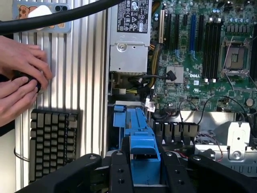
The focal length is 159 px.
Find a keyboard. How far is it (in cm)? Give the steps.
Pixel: (52, 140)
Edge pixels: (30, 145), (75, 147)
Apparent size = √((75 − 30)² + (147 − 145)²) = 45 px
Actual size ≈ 12.1 cm
Depth = focal length × actual size ÷ apparent size = 159 × 12.1 ÷ 45 = 42.8 cm
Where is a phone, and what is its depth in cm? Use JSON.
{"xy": [23, 11], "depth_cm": 40.8}
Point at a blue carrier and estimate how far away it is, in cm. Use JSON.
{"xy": [143, 151], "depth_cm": 11.0}
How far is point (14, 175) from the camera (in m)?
0.476
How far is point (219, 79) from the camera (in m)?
0.415
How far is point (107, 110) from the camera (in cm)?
26.9
